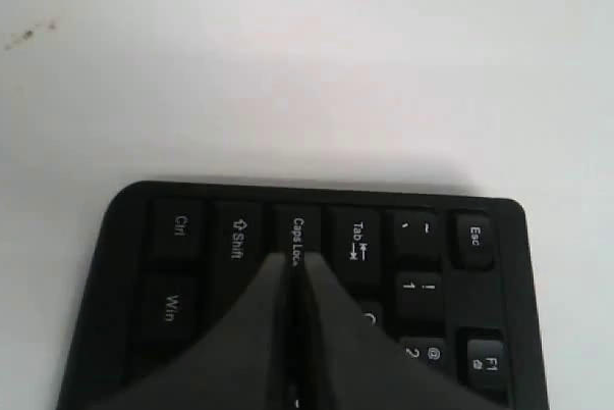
Looking down the gripper's axis, the fingertips are behind the keyboard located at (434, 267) by 3.9 cm.
To grasp the keyboard, the jaws have to slide right.
